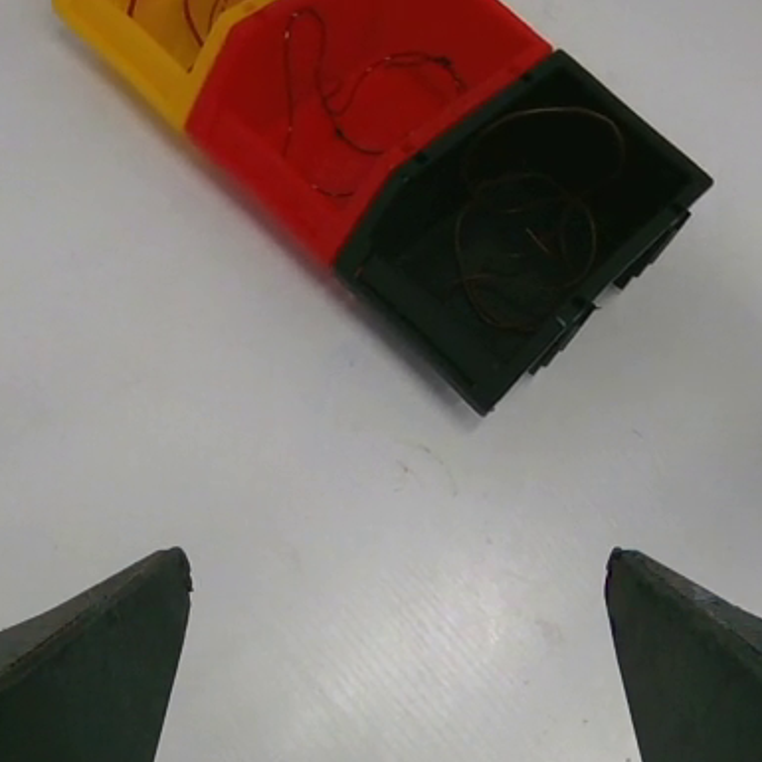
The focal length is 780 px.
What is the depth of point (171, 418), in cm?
41.6
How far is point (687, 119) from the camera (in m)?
0.547
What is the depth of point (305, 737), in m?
0.375
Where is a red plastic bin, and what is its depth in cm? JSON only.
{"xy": [331, 84], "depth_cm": 48.6}
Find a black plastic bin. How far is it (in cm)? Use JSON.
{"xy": [551, 196], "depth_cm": 49.7}
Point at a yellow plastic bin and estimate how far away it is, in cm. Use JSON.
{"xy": [165, 38], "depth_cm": 48.5}
